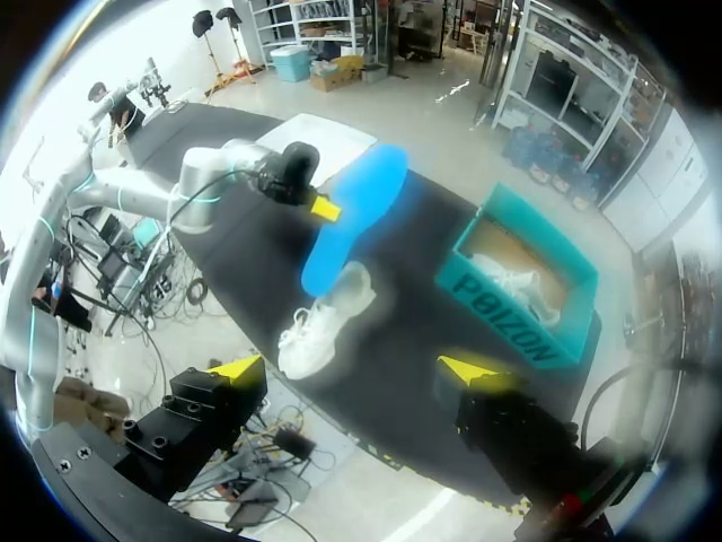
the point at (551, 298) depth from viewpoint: 0.52 m.
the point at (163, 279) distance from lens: 1.46 m.
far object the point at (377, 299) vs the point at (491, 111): The point at (491, 111).
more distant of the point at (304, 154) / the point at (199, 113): The point at (199, 113).
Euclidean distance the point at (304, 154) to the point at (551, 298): 0.74 m.
